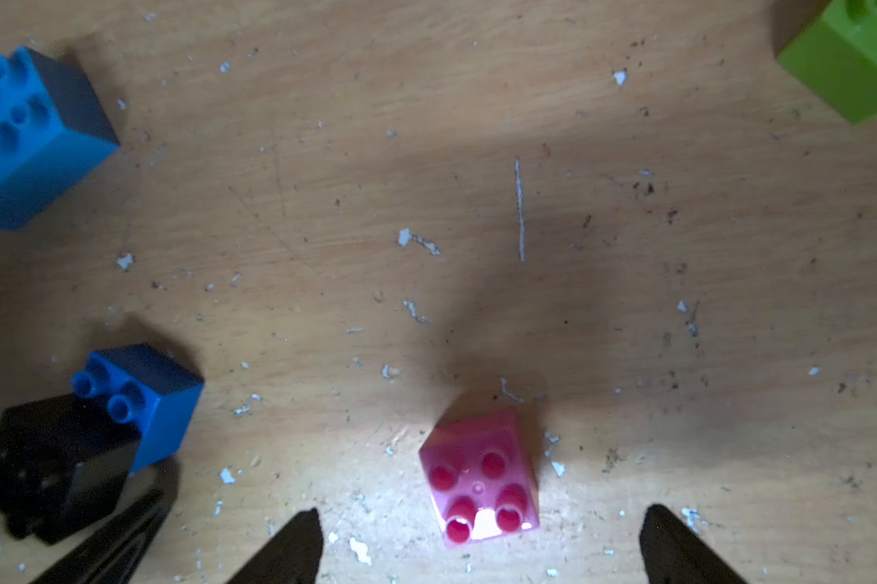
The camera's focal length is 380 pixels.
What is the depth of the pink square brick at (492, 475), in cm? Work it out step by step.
True size ≈ 3.1 cm
Edge pixels: (431, 492), (531, 466)
Apparent size = √((531 - 431)² + (492 - 466)²) = 103 px
Distance from the camera = focal length · true size / apparent size = 380 · 3.1 / 103 = 11.4 cm
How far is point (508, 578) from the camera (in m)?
0.14
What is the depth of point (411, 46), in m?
0.13
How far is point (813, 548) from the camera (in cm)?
12.3
